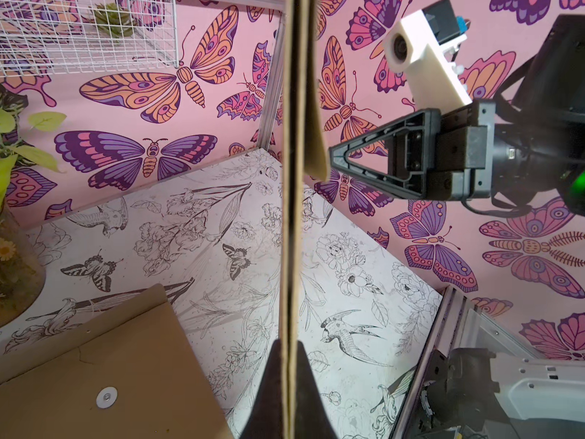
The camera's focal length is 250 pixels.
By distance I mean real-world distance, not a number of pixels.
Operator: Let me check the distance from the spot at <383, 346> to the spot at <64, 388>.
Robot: Best guess: 54.0 cm.
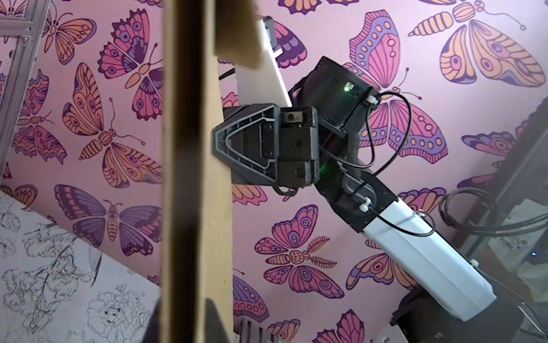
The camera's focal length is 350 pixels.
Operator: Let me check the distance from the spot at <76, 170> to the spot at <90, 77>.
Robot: Best guess: 22.7 cm.
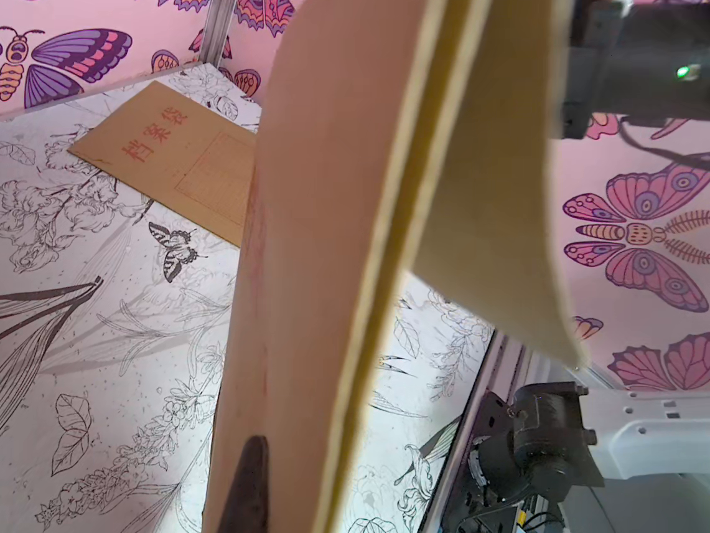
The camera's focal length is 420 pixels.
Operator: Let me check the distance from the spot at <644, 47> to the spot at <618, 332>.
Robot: Best guess: 60.3 cm.
